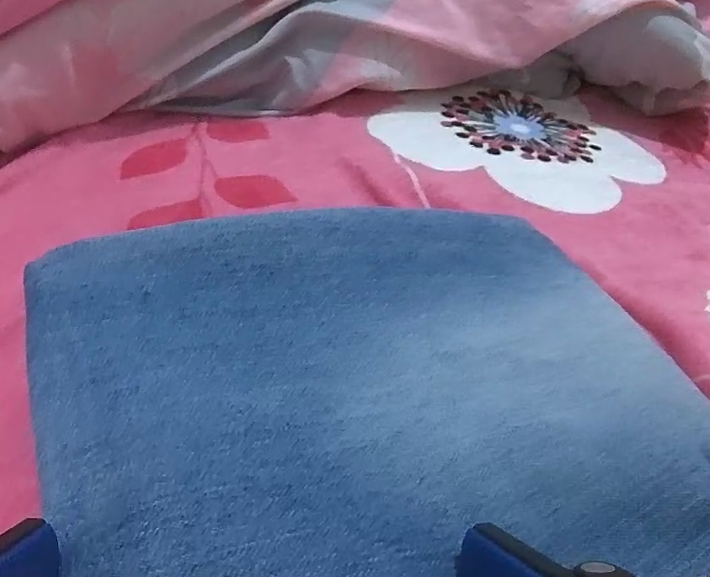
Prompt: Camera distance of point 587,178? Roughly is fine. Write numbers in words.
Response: Forty-five centimetres

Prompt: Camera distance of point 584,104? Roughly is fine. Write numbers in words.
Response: Fifty-seven centimetres

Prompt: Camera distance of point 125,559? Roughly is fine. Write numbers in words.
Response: Thirteen centimetres

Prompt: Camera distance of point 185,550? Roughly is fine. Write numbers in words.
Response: Fourteen centimetres

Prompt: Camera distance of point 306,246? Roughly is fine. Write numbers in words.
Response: Twenty-four centimetres

